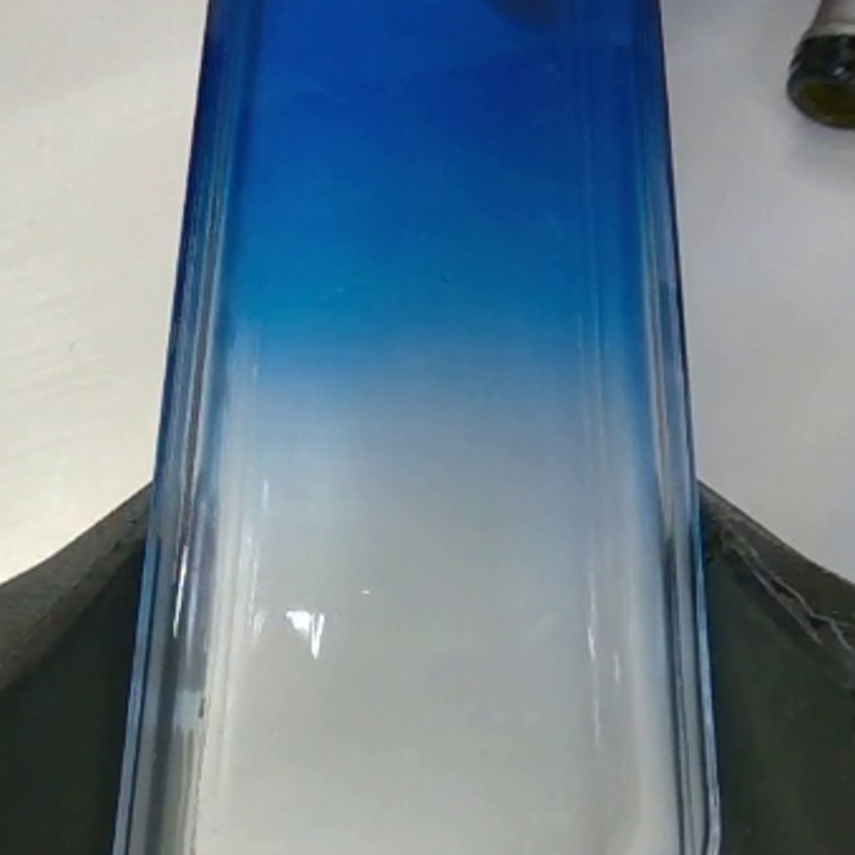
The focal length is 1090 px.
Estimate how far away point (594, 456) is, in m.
0.117
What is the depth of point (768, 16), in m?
0.325
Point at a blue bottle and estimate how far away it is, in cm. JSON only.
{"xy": [418, 793], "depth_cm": 10.5}
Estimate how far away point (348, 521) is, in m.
0.113
